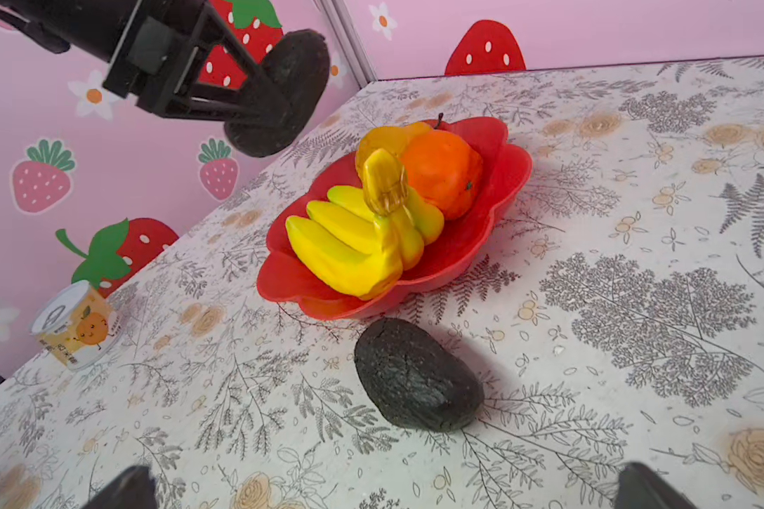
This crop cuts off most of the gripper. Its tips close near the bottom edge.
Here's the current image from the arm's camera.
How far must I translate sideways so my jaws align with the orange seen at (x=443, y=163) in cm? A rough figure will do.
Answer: 5 cm to the right, approximately.
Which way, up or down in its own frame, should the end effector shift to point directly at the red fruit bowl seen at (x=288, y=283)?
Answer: It's down.
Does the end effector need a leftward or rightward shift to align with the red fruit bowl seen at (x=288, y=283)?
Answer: Should be left.
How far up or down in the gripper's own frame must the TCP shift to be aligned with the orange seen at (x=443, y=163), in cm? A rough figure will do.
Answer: It's 5 cm down in the gripper's frame.
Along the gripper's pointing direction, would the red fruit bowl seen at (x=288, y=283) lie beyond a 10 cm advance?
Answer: yes
